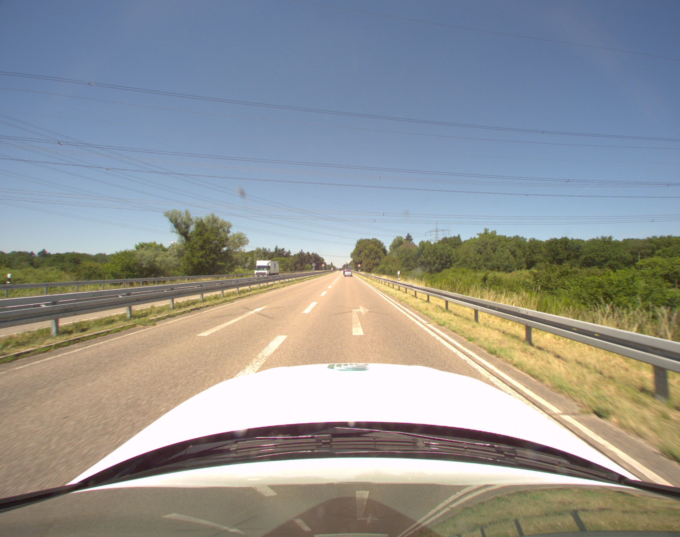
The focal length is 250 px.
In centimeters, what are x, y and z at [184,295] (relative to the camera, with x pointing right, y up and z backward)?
(-653, -116, -1037)

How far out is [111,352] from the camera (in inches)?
197

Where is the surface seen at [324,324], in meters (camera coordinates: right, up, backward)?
(-0.57, -1.61, -7.17)

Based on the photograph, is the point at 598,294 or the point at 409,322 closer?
the point at 409,322

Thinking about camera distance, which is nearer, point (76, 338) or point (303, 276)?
point (76, 338)

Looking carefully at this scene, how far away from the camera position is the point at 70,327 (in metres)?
6.90

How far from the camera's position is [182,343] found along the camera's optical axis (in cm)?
540

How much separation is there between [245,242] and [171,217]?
49.7ft

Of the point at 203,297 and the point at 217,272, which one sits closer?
the point at 203,297

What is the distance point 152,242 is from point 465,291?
7119 cm

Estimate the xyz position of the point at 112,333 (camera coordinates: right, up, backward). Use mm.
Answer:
(-5824, -1641, -6381)

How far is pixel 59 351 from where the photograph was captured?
509 cm

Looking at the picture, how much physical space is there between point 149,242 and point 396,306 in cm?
7206

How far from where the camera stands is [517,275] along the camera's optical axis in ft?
98.0

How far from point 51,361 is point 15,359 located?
29.3 inches

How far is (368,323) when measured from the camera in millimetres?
7194

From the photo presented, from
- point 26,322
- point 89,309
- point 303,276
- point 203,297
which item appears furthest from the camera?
point 303,276

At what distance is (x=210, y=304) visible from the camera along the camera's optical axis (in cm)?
1123

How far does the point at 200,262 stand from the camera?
50.7 meters

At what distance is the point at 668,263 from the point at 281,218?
69.9 m

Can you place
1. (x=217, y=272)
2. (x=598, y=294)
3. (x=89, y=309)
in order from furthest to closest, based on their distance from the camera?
(x=217, y=272) → (x=598, y=294) → (x=89, y=309)

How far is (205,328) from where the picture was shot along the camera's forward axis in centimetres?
690

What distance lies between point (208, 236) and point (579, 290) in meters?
55.9
